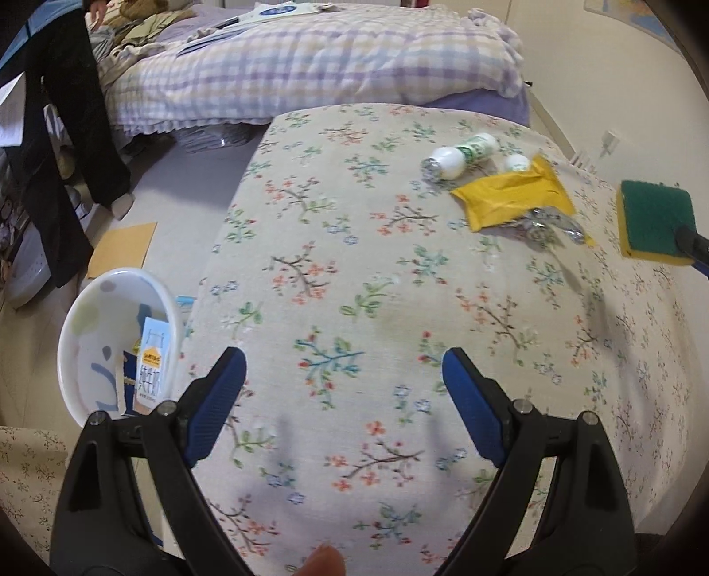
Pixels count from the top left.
Please report the distance between the lens and the spot at (x=425, y=304). Report lengths in millimetres.
Around 198 millimeters

Compare the spot at (x=301, y=512) with the spot at (x=517, y=78): which one is closer to the camera?
The spot at (x=301, y=512)

Can you tell me whether the spot at (x=258, y=113) or the spot at (x=197, y=428) is closer to the camera?
The spot at (x=197, y=428)

What's the depth of the spot at (x=388, y=55) in this frame in millimetres?
Around 316 millimeters

